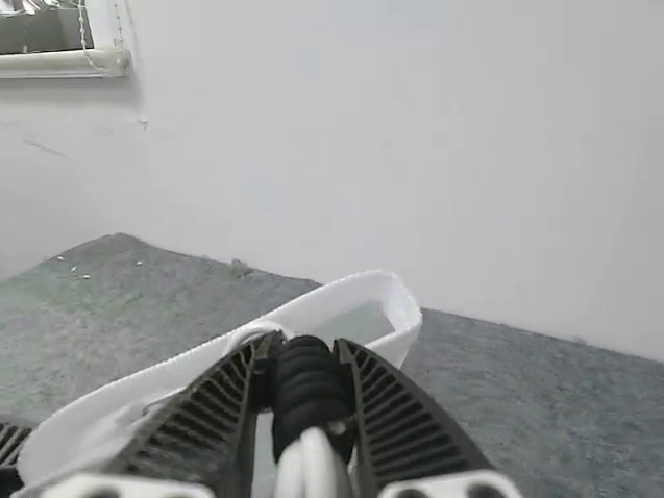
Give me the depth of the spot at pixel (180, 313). 57.4 centimetres
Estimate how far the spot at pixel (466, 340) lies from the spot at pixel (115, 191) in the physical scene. 56.5 centimetres
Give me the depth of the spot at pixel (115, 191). 73.5 centimetres
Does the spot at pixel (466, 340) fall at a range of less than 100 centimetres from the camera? yes
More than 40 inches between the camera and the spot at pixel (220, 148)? no
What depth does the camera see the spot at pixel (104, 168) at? 72.8 centimetres
